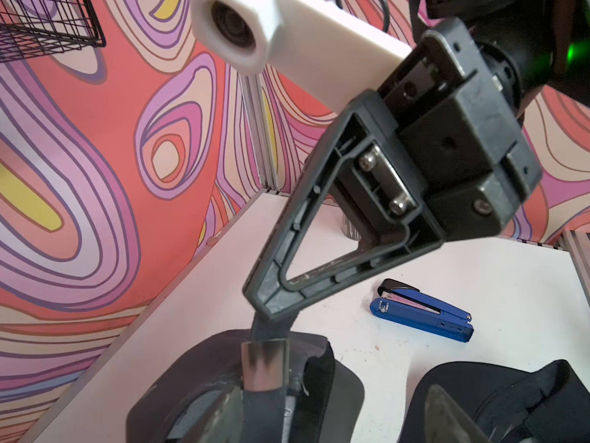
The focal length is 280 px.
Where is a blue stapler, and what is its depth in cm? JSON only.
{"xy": [404, 306], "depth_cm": 44.0}
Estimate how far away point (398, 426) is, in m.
0.35
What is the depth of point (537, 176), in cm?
11.0
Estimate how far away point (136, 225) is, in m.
0.47
